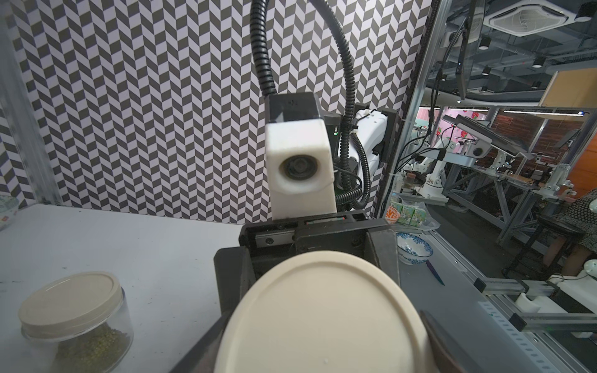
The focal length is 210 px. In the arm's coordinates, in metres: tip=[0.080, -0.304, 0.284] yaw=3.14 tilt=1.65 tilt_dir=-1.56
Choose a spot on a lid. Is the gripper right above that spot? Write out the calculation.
Lid: pixel (326, 316)
Going straight down, the gripper lands at: (312, 314)
Error right in the picture ≈ 0.003 m
Error up in the picture ≈ -0.014 m
Picture right, in the arm's axes = (cos(yaw), sin(yaw)) = (cos(3.14), sin(3.14)) = (-1.000, 0.002)
Picture up, in the arm's axes = (-sin(yaw), cos(yaw)) = (-0.002, -1.000)
Move = error right × picture right + error up × picture up = 0.003 × (-1.000, 0.002) + (-0.014) × (-0.002, -1.000) = (-0.003, 0.014) m
Goal = tip + move = (0.080, -0.304) + (-0.003, 0.014) = (0.077, -0.290) m
Distance to move = √((-0.003)² + 0.014²) = 0.014 m
Lined up (within 0.02 m)? 0.014 < 0.02, so yes
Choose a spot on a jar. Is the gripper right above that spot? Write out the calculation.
Jar: pixel (75, 319)
Going straight down, the gripper lands at: (312, 314)
Error right in the picture ≈ -0.236 m
Error up in the picture ≈ 0.093 m, after correcting for the viewing angle (in raw pixels, the point is below the landing spot)
Picture right, in the arm's axes = (cos(yaw), sin(yaw)) = (cos(3.14), sin(3.14)) = (-1.000, 0.002)
Picture up, in the arm's axes = (-sin(yaw), cos(yaw)) = (-0.002, -1.000)
Move = error right × picture right + error up × picture up = -0.236 × (-1.000, 0.002) + 0.093 × (-0.002, -1.000) = (0.236, -0.093) m
Goal = tip + move = (0.080, -0.304) + (0.236, -0.093) = (0.316, -0.397) m
Distance to move = √(0.236² + (-0.093)²) = 0.254 m
Lined up (within 0.02 m)? 0.254 ≥ 0.02, so no
